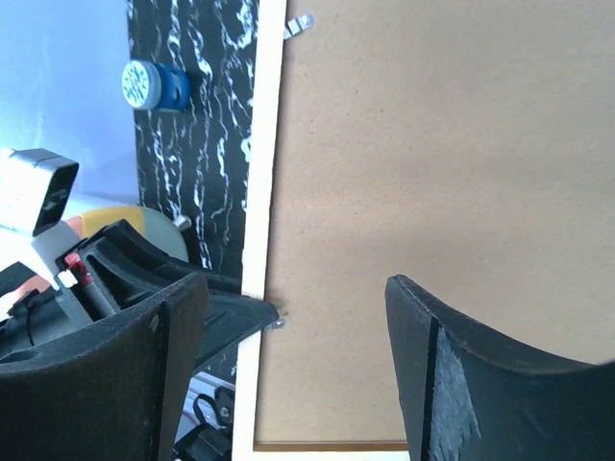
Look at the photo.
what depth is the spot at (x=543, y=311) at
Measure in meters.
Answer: 0.315 m from the camera.
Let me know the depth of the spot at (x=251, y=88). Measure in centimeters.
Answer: Approximately 54.7 cm.
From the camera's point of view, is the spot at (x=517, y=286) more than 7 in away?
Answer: yep
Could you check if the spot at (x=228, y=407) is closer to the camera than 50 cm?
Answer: nope
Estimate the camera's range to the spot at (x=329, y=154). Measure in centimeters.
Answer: Roughly 26.7 cm.
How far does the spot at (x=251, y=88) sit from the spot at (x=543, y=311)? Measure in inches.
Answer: About 16.7 in, straight-line.
